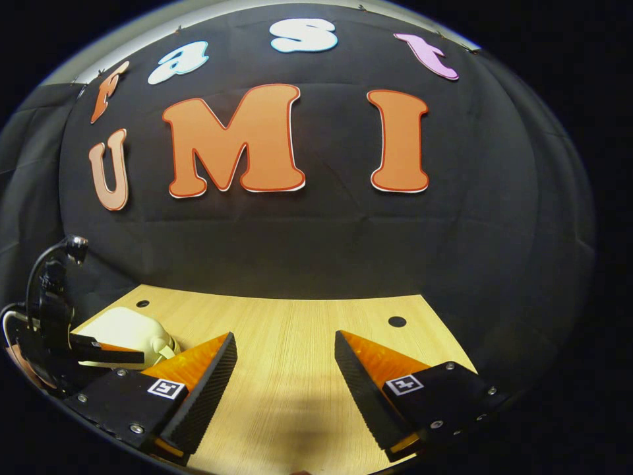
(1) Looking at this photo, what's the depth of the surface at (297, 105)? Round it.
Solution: 41 cm
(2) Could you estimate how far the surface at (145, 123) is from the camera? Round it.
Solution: 39 cm
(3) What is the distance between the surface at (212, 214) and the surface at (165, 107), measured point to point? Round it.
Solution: 41 cm
